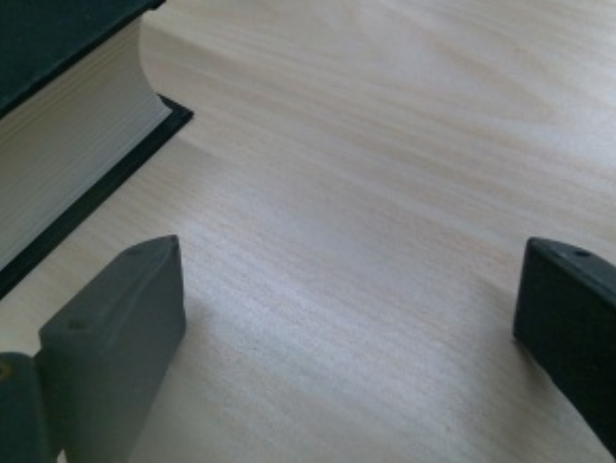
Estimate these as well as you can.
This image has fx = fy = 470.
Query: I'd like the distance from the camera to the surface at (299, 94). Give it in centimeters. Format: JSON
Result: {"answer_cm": 14.0}
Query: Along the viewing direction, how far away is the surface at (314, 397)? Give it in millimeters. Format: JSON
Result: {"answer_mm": 96}
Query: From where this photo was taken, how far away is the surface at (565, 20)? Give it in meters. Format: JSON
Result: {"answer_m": 0.157}
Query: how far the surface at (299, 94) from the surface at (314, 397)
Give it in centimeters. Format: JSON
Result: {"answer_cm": 8.8}
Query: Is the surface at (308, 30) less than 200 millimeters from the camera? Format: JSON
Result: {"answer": true}
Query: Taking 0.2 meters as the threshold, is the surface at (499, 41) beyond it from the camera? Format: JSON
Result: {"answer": false}
